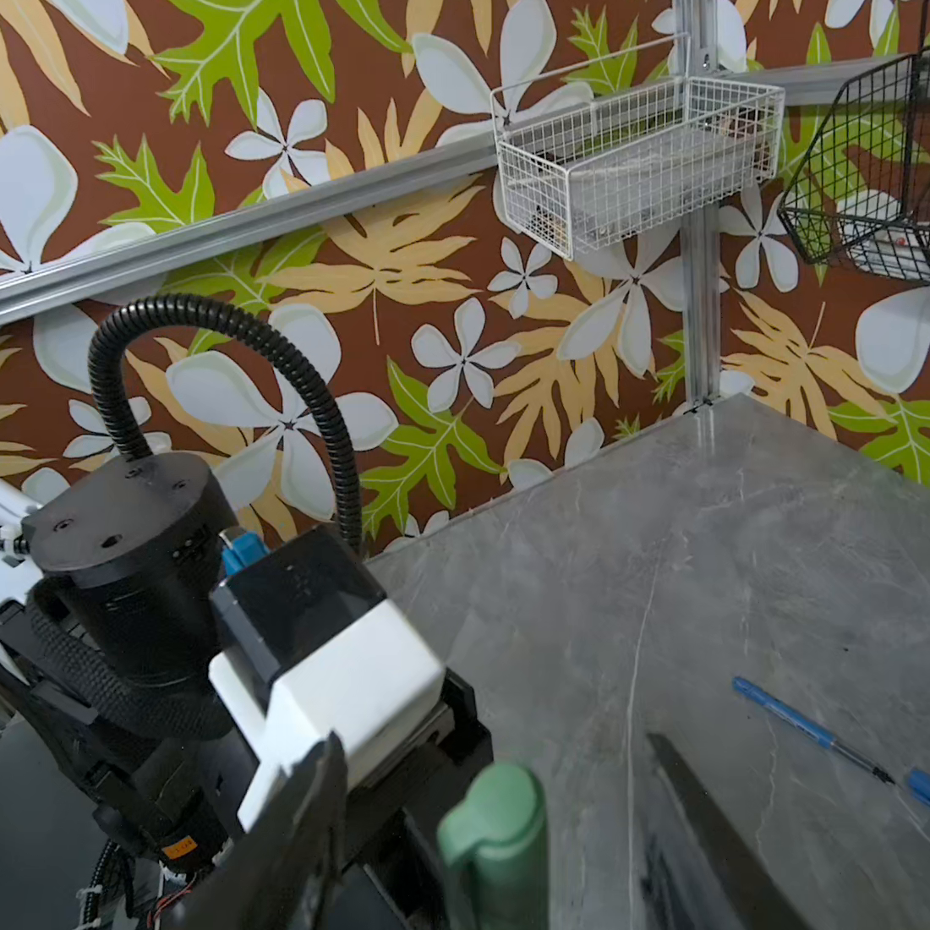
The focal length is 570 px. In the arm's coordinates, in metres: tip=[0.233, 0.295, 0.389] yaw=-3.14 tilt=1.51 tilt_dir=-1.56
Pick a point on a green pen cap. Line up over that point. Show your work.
Green pen cap: at (498, 843)
Spot straight below the gripper: below the picture
Offset right in the picture ≈ 0.003 m
Offset up in the picture ≈ -0.013 m (as if seen from straight overhead; perspective puts the point's pixel above the landing spot)
Picture right, in the arm's axes = (cos(yaw), sin(yaw)) = (cos(-3.14), sin(-3.14)) = (-1.000, -0.002)
Picture up, in the arm's axes = (-sin(yaw), cos(yaw)) = (0.002, -1.000)
Move = offset right × picture right + offset up × picture up = 0.003 × (-1.000, -0.002) + (-0.013) × (0.002, -1.000) = (-0.003, 0.013) m
New position = tip + move = (0.233, 0.295) + (-0.003, 0.013) = (0.230, 0.308) m
Length of the move = √((-0.003)² + 0.013²) = 0.013 m
Lined up to begin with (within 0.02 m)? 0.013 < 0.02, so yes
